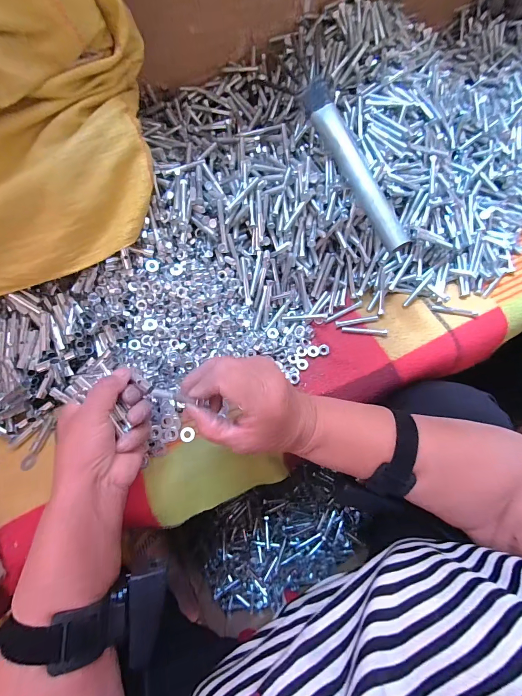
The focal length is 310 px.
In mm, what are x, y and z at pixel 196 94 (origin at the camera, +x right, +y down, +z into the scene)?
(-90, -350, 431)

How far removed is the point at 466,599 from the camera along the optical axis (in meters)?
0.22

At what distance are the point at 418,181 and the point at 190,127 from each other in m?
0.31

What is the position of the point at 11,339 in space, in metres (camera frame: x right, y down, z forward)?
(-0.289, -0.010, 0.363)

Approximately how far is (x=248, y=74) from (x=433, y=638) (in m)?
0.64

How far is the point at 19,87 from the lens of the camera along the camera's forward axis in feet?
0.90

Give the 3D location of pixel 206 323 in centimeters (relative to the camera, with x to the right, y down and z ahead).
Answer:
(-6.8, -3.0, 38.4)

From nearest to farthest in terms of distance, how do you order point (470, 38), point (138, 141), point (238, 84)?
point (138, 141), point (238, 84), point (470, 38)

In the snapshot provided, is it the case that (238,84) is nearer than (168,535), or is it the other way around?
(238,84)

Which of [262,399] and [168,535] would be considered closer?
[262,399]

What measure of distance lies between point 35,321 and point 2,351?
5.4 centimetres

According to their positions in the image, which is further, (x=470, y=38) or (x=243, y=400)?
(x=470, y=38)

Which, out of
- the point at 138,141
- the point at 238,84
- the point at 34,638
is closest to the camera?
the point at 34,638

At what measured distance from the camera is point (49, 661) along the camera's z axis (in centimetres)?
21.6

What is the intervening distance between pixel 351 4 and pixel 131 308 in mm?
494

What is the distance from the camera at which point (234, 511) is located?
2.128 ft

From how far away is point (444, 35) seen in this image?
0.54 m

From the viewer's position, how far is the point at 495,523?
0.904ft

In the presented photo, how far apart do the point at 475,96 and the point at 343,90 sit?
0.20m

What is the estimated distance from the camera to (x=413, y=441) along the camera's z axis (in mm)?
290

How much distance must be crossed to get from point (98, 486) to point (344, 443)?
8.50 inches

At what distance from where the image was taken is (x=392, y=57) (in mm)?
407

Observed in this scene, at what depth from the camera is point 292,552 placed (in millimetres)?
585
